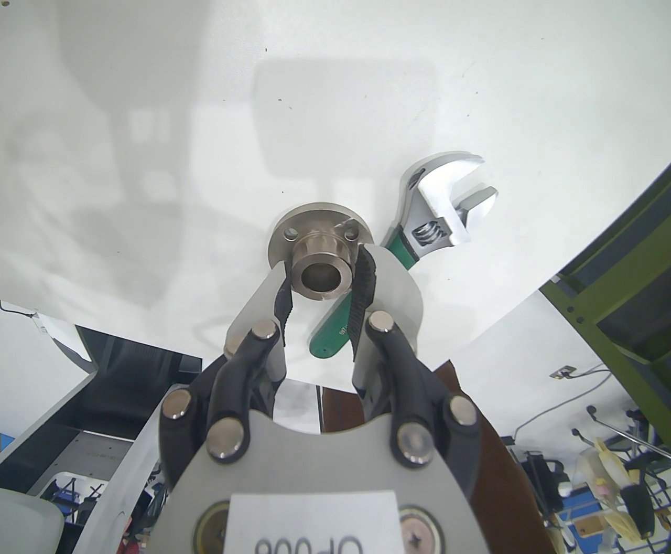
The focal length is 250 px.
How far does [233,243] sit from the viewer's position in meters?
0.14

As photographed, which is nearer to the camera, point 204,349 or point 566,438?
point 204,349

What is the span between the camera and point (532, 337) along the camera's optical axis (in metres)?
1.21

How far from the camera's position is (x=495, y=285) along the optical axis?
0.15 m

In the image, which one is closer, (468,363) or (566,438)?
(468,363)

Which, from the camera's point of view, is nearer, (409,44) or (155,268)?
(409,44)

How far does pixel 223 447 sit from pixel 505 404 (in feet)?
7.09

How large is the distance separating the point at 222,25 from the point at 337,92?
0.150 ft

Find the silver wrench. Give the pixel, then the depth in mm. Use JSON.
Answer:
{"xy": [445, 211], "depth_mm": 112}

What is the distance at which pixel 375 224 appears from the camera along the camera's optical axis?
0.13m

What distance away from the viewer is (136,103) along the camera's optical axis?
97 millimetres

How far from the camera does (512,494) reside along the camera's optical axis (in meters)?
0.36

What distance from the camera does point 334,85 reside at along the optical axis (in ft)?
0.31

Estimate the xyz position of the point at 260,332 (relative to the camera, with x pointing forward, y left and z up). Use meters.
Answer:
(0.086, 0.022, -0.022)

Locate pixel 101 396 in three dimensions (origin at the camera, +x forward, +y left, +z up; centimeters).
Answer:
(55.7, 51.8, -30.0)

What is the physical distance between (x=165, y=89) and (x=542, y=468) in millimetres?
3535

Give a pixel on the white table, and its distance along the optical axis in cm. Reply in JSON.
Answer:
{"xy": [157, 104], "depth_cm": 9.7}

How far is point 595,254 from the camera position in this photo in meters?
0.69

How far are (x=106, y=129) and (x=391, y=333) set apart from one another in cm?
14.3
